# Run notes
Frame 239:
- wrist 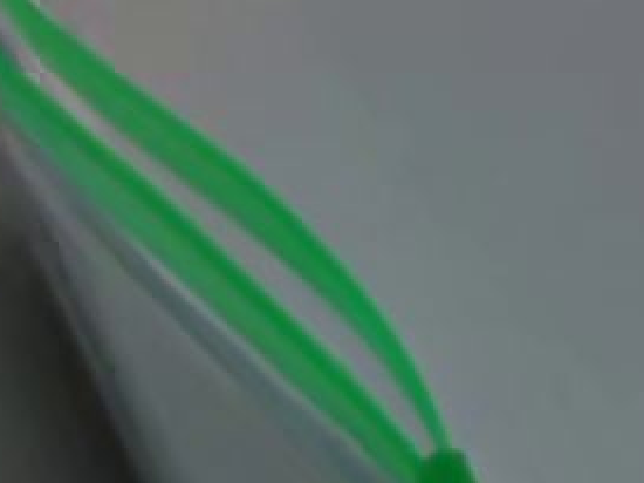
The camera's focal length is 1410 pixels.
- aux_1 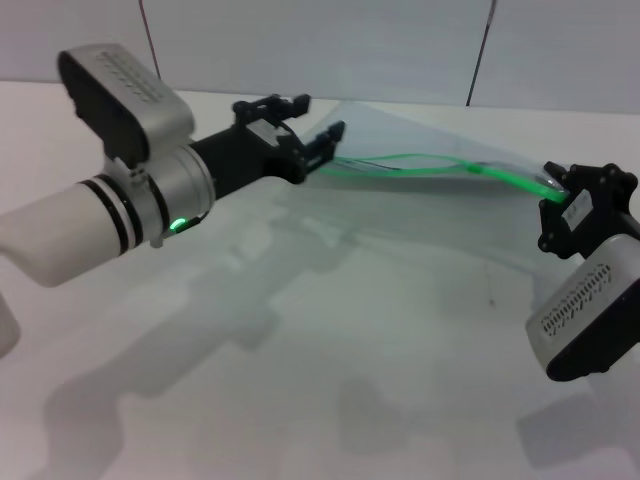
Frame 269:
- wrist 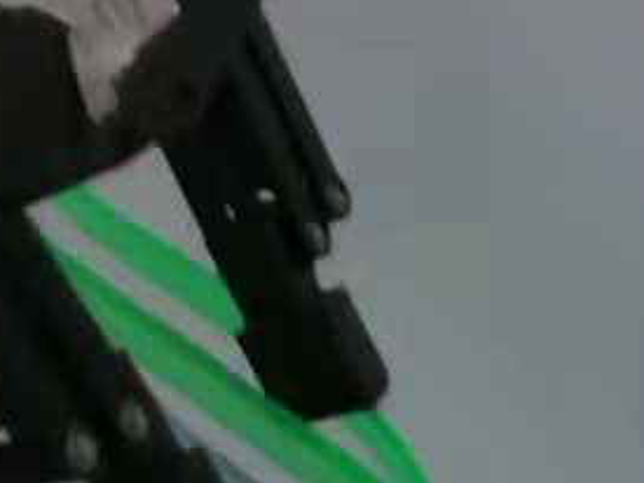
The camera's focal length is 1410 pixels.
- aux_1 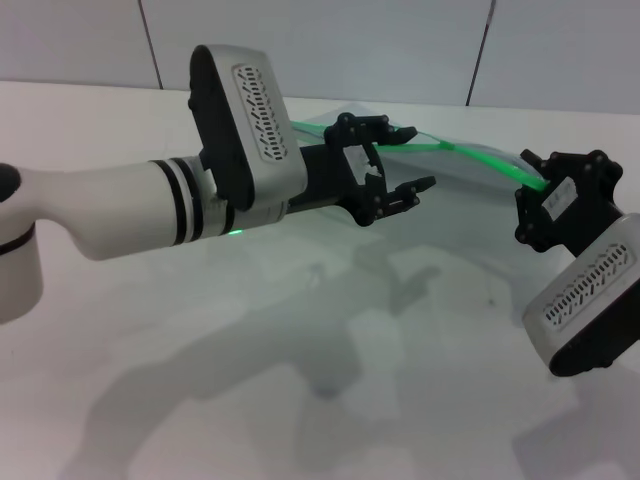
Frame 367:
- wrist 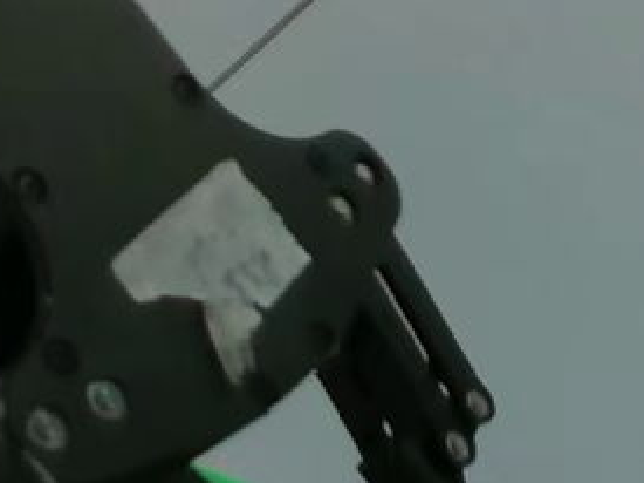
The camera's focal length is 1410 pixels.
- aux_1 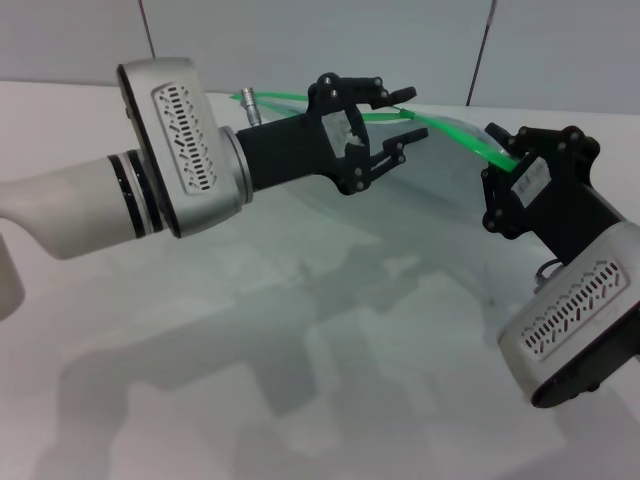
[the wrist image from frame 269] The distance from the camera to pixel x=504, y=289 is 47.8 centimeters.
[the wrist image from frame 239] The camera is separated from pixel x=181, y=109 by 49.2 centimeters.
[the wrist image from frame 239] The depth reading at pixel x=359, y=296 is 46.1 centimeters.
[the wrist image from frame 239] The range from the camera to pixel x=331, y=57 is 47.8 centimeters.
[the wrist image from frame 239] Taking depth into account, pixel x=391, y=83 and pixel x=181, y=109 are 7.5 centimeters apart.
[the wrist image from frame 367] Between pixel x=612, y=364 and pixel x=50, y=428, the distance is 37.4 centimeters.
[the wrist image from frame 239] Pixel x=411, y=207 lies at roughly 46.1 centimeters from the camera.
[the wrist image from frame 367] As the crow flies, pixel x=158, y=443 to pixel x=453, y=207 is 39.5 centimeters.
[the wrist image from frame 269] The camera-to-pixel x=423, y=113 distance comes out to 50.3 centimeters.
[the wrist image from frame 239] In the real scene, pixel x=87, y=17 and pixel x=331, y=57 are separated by 9.2 centimeters, point to point.
